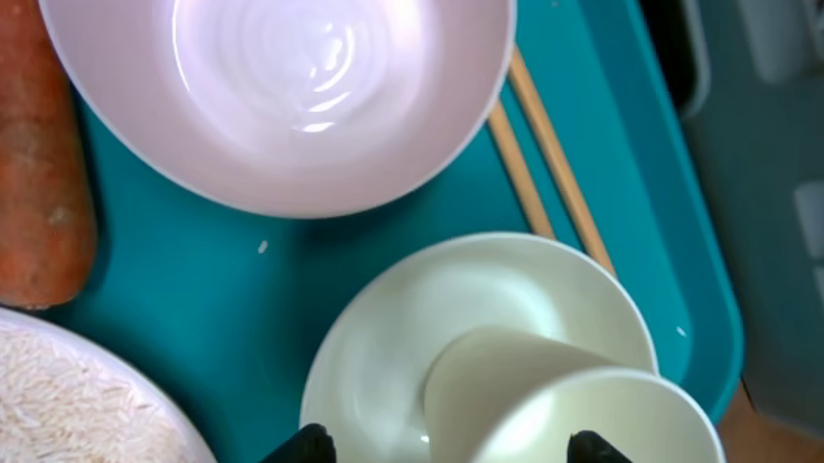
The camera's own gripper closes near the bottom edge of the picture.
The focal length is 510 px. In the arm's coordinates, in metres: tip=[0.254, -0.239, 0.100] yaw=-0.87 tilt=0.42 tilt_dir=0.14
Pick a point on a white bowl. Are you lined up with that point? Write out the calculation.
White bowl: pixel (370, 362)
Going straight down, the gripper lands at: (390, 341)
Gap right in the image ≈ -0.007 m
Gap up in the image ≈ -0.008 m
Image right, in the arm's axes = (cos(yaw), sin(yaw)) = (cos(-0.87), sin(-0.87)) = (0.645, -0.764)
Image up, in the arm's axes = (-sin(yaw), cos(yaw)) = (0.764, 0.645)
Move = gap right × image right + gap up × image up = -0.007 × (0.645, -0.764) + (-0.008) × (0.764, 0.645) = (-0.011, 0.000) m
New position = tip + move = (0.254, -0.239) + (-0.011, 0.000) = (0.243, -0.239) m
Distance to move = √((-0.011)² + 0.000²) = 0.011 m
Lined up (within 0.02 m)? 0.011 < 0.02, so yes
